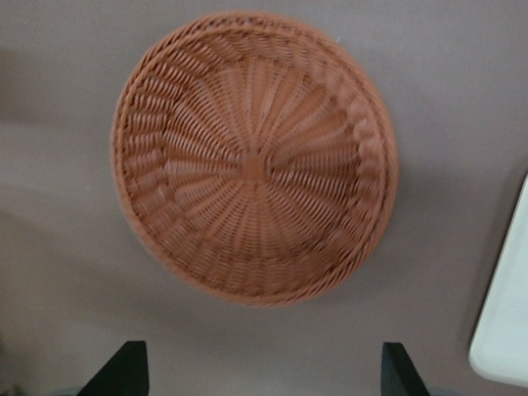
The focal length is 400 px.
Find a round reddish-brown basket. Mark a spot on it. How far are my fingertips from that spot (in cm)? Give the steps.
Where the fingertips would meet: pixel (268, 346), depth ≈ 16.3 cm
Round reddish-brown basket: pixel (255, 147), depth ≈ 42.3 cm
Ahead = object depth - fingertip depth = 42.3 - 16.3 = 26.0 cm
Right of the fingertips ≈ -3.3 cm
Down from the fingertips ≈ -12.8 cm
Distance = sqrt(ahead^2 + right^2 + down^2) = sqrt(26.0^2 + (-3.3)^2 + (-12.8)^2) = 29.2 cm
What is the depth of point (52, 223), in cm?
51.6
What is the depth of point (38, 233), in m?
0.525
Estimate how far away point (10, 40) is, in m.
0.448
